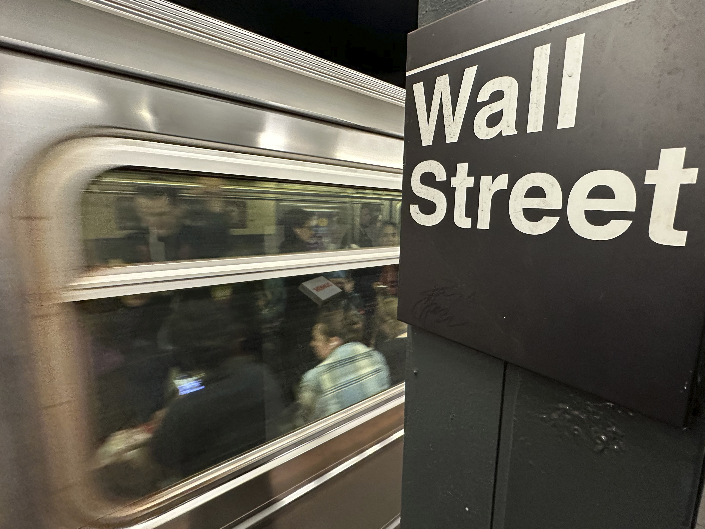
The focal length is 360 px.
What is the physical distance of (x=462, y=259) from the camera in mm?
620

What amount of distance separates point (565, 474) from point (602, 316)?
0.29m

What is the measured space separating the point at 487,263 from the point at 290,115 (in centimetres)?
95

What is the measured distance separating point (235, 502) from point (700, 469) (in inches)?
55.0

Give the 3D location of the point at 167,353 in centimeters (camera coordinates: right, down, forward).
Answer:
(-59, 28, 119)

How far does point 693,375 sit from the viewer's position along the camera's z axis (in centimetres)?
39

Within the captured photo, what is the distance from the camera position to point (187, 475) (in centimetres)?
129

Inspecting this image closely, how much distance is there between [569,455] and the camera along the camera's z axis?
56 cm

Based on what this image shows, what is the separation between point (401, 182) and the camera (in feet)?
5.56

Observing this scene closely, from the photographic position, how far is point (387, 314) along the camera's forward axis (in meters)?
1.96

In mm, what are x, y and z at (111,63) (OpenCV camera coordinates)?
(-597, -500, 932)

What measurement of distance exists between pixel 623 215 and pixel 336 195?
1194 millimetres

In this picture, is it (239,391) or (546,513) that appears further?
(239,391)

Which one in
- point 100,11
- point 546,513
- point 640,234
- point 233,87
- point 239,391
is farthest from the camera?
point 239,391

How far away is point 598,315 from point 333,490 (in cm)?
159

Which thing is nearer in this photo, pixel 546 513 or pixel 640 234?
pixel 640 234

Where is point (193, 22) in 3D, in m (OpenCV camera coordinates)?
(-0.44, -0.67, 1.02)

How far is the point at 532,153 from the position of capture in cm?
51

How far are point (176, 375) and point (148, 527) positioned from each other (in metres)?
0.47

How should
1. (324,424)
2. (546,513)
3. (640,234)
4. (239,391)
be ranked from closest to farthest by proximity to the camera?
1. (640,234)
2. (546,513)
3. (239,391)
4. (324,424)

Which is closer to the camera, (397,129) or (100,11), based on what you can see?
(100,11)

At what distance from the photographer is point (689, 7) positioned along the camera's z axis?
0.37 metres

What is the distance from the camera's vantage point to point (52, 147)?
91cm
